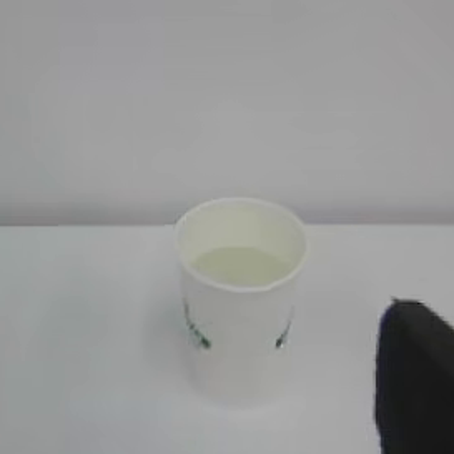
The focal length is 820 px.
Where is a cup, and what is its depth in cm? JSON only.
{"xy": [240, 245], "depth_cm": 52.2}
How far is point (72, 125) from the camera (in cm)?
64.0
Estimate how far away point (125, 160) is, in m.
0.659
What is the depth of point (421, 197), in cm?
67.7
